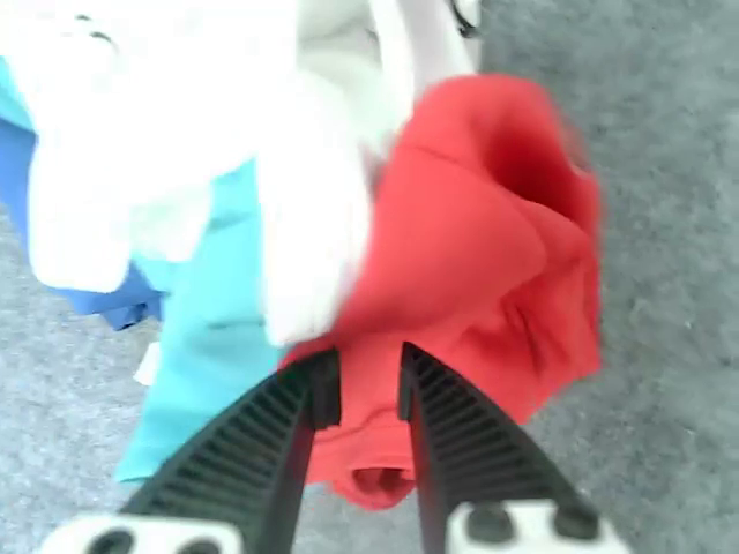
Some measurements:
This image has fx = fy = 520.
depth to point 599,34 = 8.8 inches
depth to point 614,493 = 10.2 inches
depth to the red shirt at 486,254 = 4.8 inches
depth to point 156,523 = 2.9 inches
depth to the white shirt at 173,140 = 4.3 inches
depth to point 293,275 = 3.9 inches
